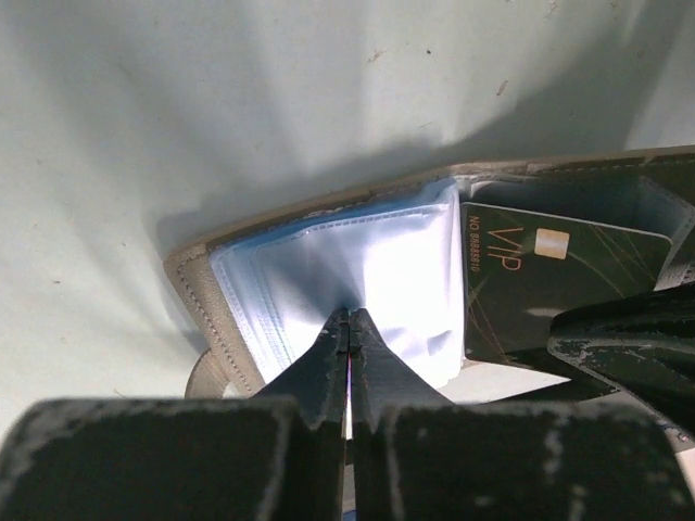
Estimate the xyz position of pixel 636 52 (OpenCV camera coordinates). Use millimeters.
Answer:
(77, -55, 122)

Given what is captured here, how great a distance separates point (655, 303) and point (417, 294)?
69 millimetres

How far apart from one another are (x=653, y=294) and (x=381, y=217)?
83 mm

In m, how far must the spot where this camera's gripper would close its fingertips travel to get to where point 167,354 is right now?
0.060

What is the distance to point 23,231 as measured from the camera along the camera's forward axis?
0.112 metres

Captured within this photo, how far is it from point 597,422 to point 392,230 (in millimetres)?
102

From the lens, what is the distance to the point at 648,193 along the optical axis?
0.404 feet

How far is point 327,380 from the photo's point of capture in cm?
8.9

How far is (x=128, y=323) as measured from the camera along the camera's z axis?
0.456 feet

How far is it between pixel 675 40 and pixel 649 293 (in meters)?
0.070

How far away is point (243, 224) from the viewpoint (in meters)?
0.126

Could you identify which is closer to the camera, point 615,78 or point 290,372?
point 290,372

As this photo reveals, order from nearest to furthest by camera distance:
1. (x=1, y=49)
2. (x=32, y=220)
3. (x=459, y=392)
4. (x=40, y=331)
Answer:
(x=1, y=49) → (x=32, y=220) → (x=40, y=331) → (x=459, y=392)

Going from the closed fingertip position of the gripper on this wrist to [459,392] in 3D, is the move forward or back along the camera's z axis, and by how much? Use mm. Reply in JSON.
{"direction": "forward", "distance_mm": 67}

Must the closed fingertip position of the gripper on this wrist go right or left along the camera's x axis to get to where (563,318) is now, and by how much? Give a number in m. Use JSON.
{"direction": "right", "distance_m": 0.072}

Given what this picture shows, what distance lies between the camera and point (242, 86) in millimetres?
103

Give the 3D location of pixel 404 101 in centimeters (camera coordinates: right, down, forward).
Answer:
(1.4, -3.9, 11.5)

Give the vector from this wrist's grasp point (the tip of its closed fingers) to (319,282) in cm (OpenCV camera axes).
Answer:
(-0.9, -1.3, -0.8)

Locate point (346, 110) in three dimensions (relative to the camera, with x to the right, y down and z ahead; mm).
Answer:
(0, -36, 113)

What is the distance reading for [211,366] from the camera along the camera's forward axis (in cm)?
15.9

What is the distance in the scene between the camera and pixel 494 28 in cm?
10.9

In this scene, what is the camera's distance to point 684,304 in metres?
0.124

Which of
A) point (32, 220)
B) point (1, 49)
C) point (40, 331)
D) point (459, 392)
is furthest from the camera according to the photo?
point (459, 392)

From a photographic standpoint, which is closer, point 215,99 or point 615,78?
point 215,99

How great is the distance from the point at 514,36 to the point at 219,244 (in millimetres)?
92

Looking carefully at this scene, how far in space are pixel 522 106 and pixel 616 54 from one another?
0.027m

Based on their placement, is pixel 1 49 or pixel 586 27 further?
pixel 586 27
